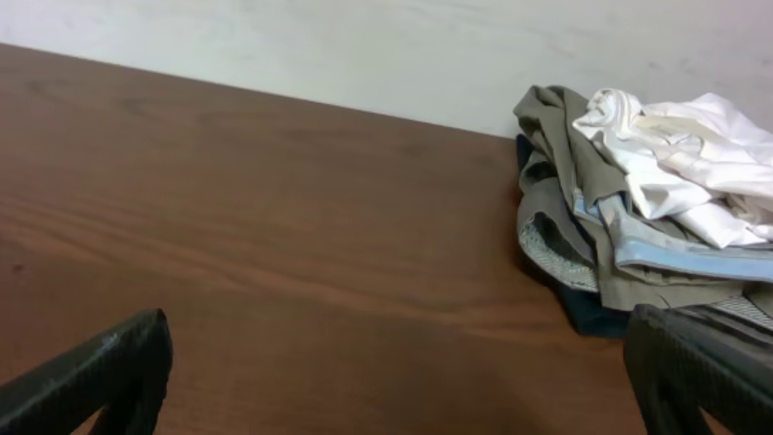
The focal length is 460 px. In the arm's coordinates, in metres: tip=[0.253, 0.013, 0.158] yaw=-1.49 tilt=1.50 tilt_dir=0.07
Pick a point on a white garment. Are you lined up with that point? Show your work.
White garment: pixel (726, 178)
Going straight down, the gripper lands: below the picture
Error right in the picture: about 0.242 m
Error up in the picture: about 0.217 m
Picture right, in the arm's axes = (cos(yaw), sin(yaw)) = (cos(-1.49), sin(-1.49)) = (0.081, -0.997)
Picture up, in the arm's axes = (-sin(yaw), cos(yaw)) = (0.997, 0.081)
Move = error right * picture right + error up * picture up = 0.242 * (0.081, -0.997) + 0.217 * (0.997, 0.081) = (0.236, -0.224) m
New position = tip + move = (0.253, 0.013) + (0.236, -0.224) = (0.489, -0.211) m
Length of the move = sqrt(0.236^2 + (-0.224)^2) = 0.325 m
Lined up (within 0.02 m)? 0.325 >= 0.02, so no
